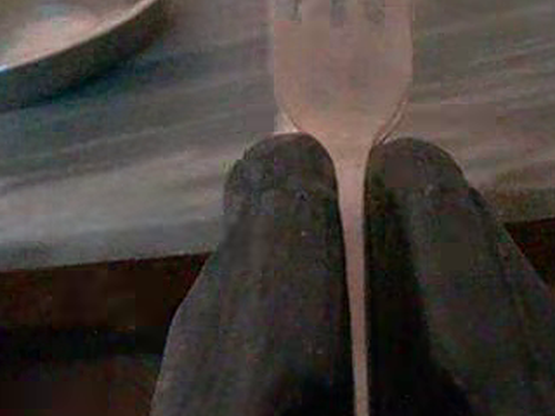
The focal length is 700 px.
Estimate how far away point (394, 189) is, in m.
0.077
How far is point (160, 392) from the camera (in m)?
0.060
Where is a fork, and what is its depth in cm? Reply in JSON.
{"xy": [340, 44], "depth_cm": 12.0}
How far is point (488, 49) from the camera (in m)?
0.269
